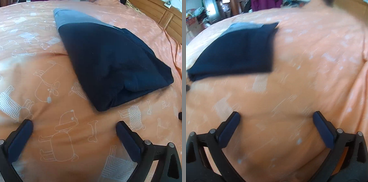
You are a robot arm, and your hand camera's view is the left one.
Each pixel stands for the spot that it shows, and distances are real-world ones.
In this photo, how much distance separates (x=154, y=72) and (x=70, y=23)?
8.61 inches

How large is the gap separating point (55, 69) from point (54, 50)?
5.2 centimetres

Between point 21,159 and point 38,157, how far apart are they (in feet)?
0.06

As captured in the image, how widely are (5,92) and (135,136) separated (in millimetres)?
150

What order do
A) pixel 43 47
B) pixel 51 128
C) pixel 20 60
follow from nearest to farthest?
pixel 51 128, pixel 20 60, pixel 43 47

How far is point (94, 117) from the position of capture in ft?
0.38

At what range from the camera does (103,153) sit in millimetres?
94

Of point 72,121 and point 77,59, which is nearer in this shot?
point 72,121

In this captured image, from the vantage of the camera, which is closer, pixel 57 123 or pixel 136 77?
pixel 57 123

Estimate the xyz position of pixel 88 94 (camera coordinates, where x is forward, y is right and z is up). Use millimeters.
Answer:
(127, -3, -4)

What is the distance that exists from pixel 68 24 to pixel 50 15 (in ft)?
0.59

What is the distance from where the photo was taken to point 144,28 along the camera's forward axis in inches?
19.46

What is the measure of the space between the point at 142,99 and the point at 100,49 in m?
0.10

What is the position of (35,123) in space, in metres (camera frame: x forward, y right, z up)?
(0.092, -0.060, -0.036)

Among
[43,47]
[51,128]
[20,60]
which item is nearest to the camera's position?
[51,128]

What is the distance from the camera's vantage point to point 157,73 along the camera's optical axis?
0.593 feet

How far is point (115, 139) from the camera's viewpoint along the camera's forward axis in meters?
0.11

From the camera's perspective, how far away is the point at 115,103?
0.386 ft

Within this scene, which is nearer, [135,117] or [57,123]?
[57,123]

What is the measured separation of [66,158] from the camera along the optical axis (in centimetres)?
8.2

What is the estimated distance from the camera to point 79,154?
8.8cm

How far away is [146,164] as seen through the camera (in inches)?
1.82

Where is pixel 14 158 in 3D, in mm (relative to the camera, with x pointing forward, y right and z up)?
(48, -59, -56)
